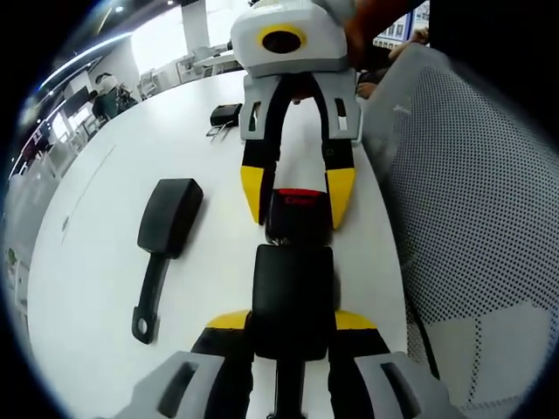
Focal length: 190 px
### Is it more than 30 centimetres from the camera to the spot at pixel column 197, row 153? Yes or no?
no

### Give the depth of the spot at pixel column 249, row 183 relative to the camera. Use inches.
About 5.7 inches from the camera.

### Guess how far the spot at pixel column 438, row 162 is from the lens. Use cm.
About 12.0 centimetres.

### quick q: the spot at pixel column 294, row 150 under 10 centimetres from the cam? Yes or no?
no

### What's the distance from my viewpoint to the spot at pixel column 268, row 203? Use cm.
About 16.0 centimetres.

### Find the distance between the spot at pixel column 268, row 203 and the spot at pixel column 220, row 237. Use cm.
Approximately 5.2 centimetres.

